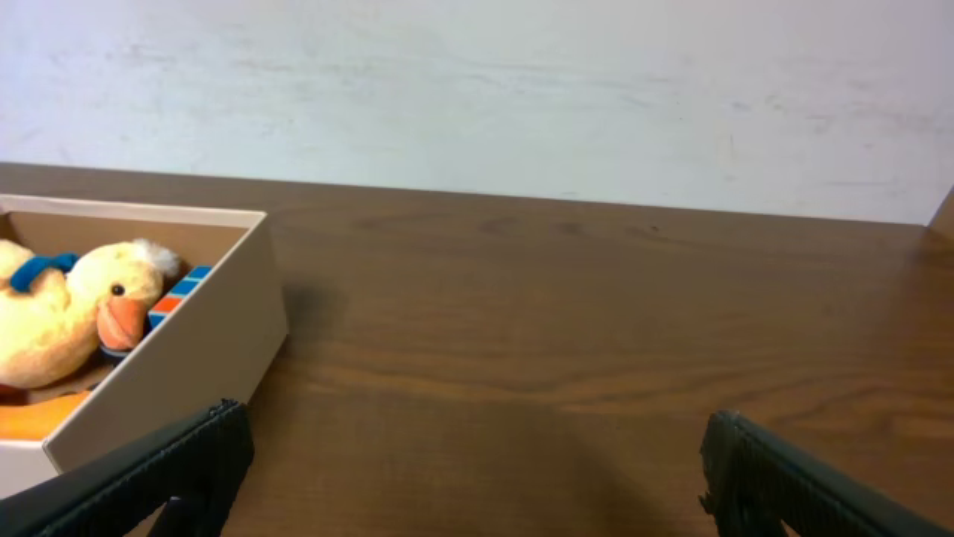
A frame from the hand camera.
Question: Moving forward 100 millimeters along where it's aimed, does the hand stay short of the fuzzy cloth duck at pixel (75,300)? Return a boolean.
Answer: True

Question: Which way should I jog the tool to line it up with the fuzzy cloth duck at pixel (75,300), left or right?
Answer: Left.

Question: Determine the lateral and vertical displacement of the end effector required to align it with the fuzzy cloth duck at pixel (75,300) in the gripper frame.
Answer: Left 243 millimeters / down 69 millimeters.

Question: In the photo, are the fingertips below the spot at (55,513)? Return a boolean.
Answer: False.

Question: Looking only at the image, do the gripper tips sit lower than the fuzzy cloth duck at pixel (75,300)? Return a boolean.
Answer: True.

